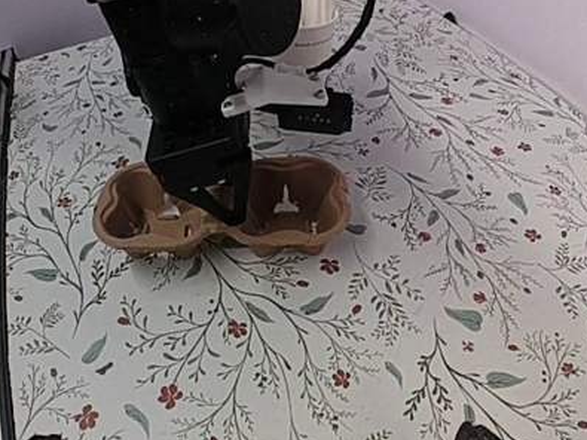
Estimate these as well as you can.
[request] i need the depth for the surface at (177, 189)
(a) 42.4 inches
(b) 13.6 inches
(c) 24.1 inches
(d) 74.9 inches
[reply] (b) 13.6 inches
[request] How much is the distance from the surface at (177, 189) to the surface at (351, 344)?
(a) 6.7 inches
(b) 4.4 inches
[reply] (a) 6.7 inches
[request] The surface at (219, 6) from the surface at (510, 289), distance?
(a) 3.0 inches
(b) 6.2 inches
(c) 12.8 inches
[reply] (c) 12.8 inches
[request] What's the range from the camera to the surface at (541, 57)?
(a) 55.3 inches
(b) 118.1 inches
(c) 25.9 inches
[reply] (c) 25.9 inches
